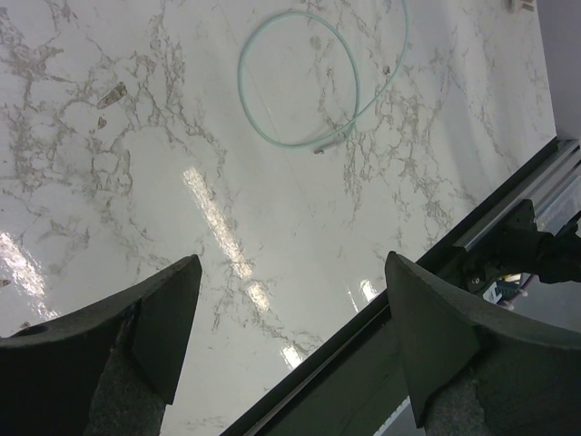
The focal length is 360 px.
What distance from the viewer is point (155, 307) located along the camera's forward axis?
102mm

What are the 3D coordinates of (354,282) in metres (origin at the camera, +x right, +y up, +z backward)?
(0.066, -0.070, -0.398)

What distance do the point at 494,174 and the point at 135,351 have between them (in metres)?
0.558

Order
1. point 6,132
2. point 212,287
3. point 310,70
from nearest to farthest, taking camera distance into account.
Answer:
point 6,132, point 212,287, point 310,70

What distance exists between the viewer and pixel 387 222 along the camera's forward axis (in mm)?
416

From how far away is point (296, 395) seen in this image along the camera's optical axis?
37.3cm

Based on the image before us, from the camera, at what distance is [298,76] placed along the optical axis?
1.105 ft

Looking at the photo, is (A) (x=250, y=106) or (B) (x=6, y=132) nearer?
(B) (x=6, y=132)

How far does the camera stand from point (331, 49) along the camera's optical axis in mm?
354

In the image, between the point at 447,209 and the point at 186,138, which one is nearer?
the point at 186,138

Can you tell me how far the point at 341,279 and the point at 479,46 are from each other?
0.373m

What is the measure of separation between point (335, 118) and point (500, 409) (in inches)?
12.91

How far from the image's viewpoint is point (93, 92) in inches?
9.89

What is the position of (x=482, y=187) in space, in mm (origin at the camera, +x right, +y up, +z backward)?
(271, 46, -511)

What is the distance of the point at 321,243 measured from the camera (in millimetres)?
369

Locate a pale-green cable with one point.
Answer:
(241, 72)

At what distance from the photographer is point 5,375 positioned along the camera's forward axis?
0.051 m

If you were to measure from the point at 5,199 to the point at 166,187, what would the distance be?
10.3 centimetres
